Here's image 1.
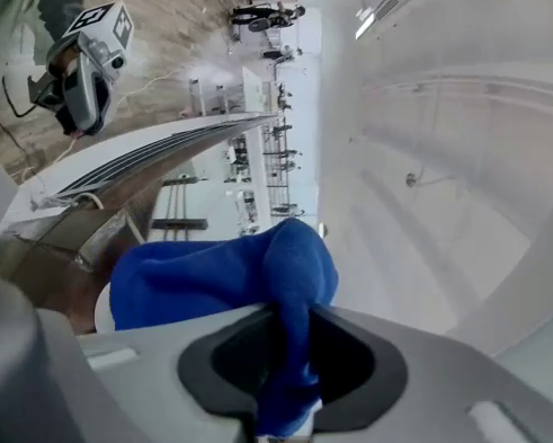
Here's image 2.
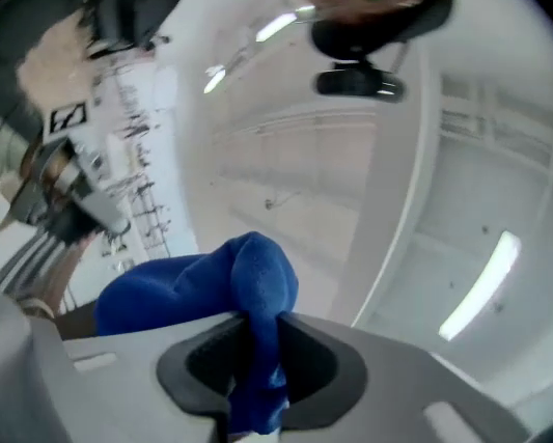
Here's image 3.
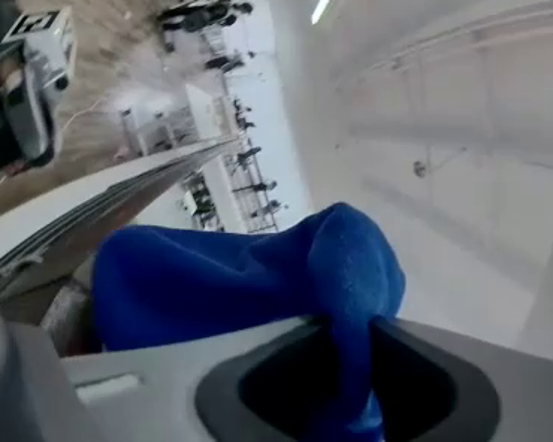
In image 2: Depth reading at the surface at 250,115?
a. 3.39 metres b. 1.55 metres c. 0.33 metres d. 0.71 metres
a. 3.39 metres
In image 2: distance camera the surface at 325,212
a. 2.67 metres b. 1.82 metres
a. 2.67 metres
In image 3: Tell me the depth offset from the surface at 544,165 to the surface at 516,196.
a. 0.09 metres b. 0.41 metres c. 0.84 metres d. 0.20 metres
b. 0.41 metres
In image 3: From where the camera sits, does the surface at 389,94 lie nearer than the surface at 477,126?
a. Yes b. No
b. No
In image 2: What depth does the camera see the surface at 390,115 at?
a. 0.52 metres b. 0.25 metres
a. 0.52 metres
